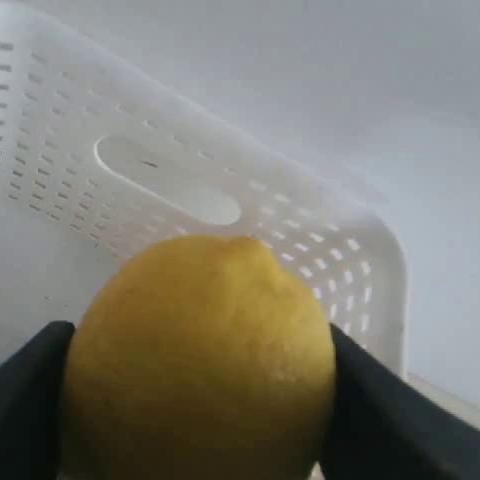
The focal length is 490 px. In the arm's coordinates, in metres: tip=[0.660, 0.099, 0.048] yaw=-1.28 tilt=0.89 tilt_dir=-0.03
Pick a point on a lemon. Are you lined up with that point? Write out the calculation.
Lemon: at (200, 361)
Where the gripper would land if lowered straight down: (194, 359)
Error right in the image ~ -0.015 m
Error up in the image ~ -0.009 m
Image right, in the arm's axes = (cos(yaw), sin(yaw)) = (cos(-1.28), sin(-1.28)) = (0.287, -0.958)
Image up, in the arm's axes = (-sin(yaw), cos(yaw)) = (0.958, 0.287)
Move = error right * image right + error up * image up = -0.015 * (0.287, -0.958) + (-0.009) * (0.958, 0.287) = (-0.013, 0.012) m
New position = tip + move = (0.660, 0.099) + (-0.013, 0.012) = (0.647, 0.111) m
Distance to move = sqrt((-0.013)**2 + 0.012**2) = 0.018 m
Lined up (within 0.02 m)? 0.018 < 0.02, so yes
